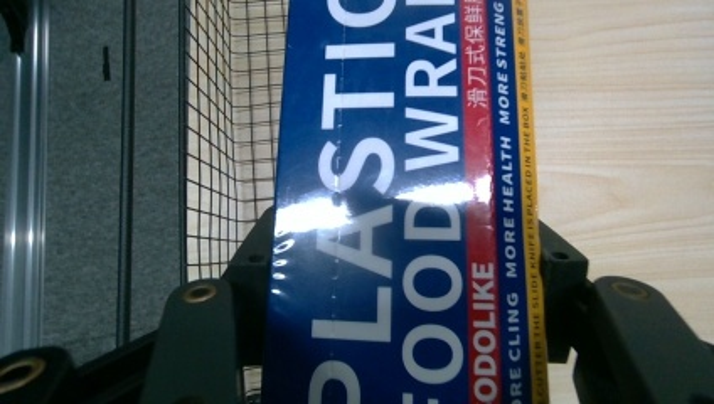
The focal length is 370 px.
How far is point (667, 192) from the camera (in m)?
0.245
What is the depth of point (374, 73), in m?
0.080
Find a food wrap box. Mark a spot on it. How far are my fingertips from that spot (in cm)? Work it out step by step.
Where the fingertips would meet: pixel (388, 226), depth ≈ 11.4 cm
Food wrap box: pixel (404, 307), depth ≈ 6.9 cm
Ahead = object depth - fingertip depth = 6.9 - 11.4 = -4.5 cm
Right of the fingertips ≈ -0.1 cm
Down from the fingertips ≈ 1.2 cm
Distance = √(ahead² + right² + down²) = √((-4.5)² + (-0.1)² + 1.2²) = 4.7 cm
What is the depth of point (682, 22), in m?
0.265
